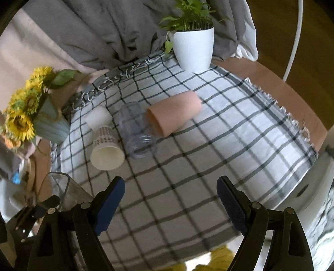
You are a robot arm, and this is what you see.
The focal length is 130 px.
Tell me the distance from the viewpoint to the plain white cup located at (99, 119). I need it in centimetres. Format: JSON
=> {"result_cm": 31.3}
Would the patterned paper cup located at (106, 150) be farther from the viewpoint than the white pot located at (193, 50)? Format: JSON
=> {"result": false}
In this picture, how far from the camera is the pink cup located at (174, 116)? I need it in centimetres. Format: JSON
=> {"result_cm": 25.6}
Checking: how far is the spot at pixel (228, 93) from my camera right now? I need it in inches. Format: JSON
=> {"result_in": 12.8}
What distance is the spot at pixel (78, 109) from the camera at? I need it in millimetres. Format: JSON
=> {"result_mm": 449}
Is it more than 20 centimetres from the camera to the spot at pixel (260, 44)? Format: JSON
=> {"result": true}
